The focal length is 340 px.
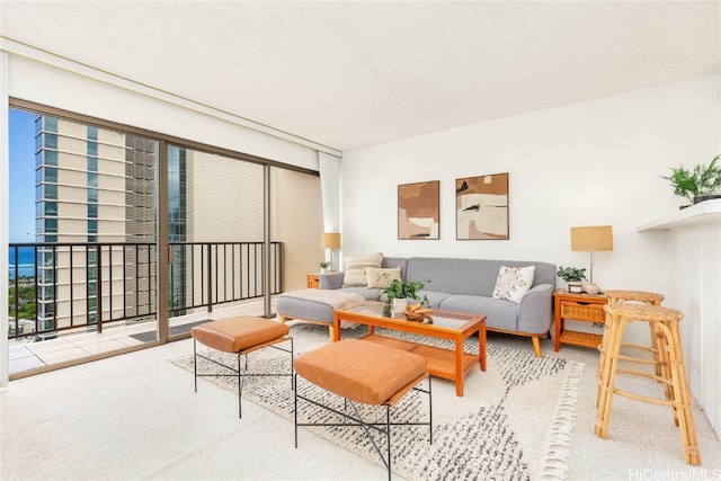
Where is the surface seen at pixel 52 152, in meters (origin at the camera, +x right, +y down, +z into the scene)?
(-2.92, -0.83, 3.19)

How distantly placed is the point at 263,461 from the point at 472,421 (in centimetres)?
114

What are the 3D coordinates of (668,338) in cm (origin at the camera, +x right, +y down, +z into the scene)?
(149, 47, 163)

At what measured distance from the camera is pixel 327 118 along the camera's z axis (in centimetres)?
399

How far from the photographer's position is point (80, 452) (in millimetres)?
1676

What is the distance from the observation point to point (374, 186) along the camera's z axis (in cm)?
510

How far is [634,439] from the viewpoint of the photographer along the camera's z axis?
5.66 ft

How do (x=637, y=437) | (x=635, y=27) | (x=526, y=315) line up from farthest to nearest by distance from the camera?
(x=526, y=315) > (x=635, y=27) > (x=637, y=437)

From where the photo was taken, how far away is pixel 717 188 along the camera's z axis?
2342 millimetres

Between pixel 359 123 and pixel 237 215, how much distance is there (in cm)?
232

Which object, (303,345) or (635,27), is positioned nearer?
(635,27)

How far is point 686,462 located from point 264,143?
453 centimetres

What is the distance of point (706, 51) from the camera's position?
256 cm

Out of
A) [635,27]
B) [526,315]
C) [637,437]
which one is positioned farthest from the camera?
[526,315]

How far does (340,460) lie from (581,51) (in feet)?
10.4

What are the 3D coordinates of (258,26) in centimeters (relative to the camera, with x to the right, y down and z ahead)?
(-68, -142, 224)

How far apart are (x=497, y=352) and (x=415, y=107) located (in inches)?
103

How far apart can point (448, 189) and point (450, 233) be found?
572mm

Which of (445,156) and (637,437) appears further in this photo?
(445,156)

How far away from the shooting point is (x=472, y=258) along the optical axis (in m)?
4.16

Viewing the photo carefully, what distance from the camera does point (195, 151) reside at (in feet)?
12.4

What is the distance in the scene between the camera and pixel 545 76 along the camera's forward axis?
2.93 metres

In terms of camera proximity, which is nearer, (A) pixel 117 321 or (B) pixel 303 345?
(B) pixel 303 345
